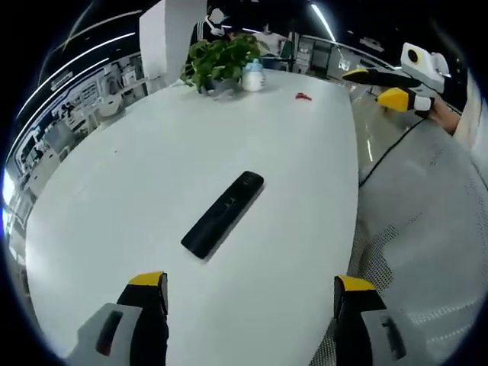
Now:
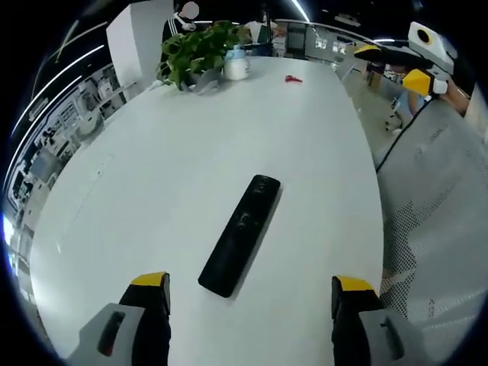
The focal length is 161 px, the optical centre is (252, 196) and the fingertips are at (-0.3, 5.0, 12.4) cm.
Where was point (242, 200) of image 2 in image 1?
[229, 189]
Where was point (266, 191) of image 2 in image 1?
[251, 184]
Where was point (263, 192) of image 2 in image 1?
[248, 184]
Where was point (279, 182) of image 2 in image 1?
[263, 179]
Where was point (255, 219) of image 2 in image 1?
[237, 203]
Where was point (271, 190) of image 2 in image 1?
[255, 184]
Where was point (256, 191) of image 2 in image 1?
[243, 183]
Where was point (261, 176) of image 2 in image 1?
[250, 172]
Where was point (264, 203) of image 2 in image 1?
[247, 193]
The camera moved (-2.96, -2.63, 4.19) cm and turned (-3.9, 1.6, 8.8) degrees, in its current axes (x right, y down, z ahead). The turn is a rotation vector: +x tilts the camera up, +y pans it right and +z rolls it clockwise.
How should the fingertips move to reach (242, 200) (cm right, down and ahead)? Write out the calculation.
Same point in image 1: (229, 189)
Lens distortion: small
Without the rotation = (229, 189) rotated by (3.9, -1.6, -8.8) degrees = (223, 182)
Disparity in x = 223 - 242 = -19 px
Pixels from centre = 223 - 252 = -29 px
Depth = (focal length · move right - pixels from centre · move ahead) / disparity = (161 · (-2.96) - (-29) · 4.19) / (-19) = (-476.56 - (-121.51)) / (-19) = -355.05 / (-19) = 18.7 cm
Right of the camera = (x - centre x) · depth / focal length = (242 - 252) · 18.7 / 161 = -1.2 cm
Down from the camera = (y - centre y) · depth / focal length = (200 - 196) · 18.7 / 161 = 0.5 cm
Offset = (right, down, depth) - fingertips = (-1.2, 0.5, 18.7) - (-0.3, 5.0, 12.4) = (-0.9, -4.5, 6.3) cm
If I closed now, would that point be between the fingertips? no
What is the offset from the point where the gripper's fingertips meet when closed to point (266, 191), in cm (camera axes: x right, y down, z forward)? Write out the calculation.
Same point in image 1: (251, 184)
Lens distortion: small
Without the rotation = (251, 184) rotated by (3.9, -1.6, -8.8) degrees = (244, 174)
Disparity in x = 244 - 266 = -22 px
Pixels from centre = 244 - 252 = -8 px
Depth = (focal length · move right - pixels from centre · move ahead) / disparity = (161 · (-2.96) - (-8) · 4.19) / (-22) = (-476.56 - (-33.52)) / (-22) = -443.04 / (-22) = 20.1 cm
Right of the camera = (x - centre x) · depth / focal length = (266 - 252) · 20.1 / 161 = 1.7 cm
Down from the camera = (y - centre y) · depth / focal length = (191 - 196) · 20.1 / 161 = -0.6 cm
Offset = (right, down, depth) - fingertips = (1.7, -0.6, 20.1) - (-0.3, 5.0, 12.4) = (2.0, -5.6, 7.7) cm
If I closed now, would that point be between the fingertips? no
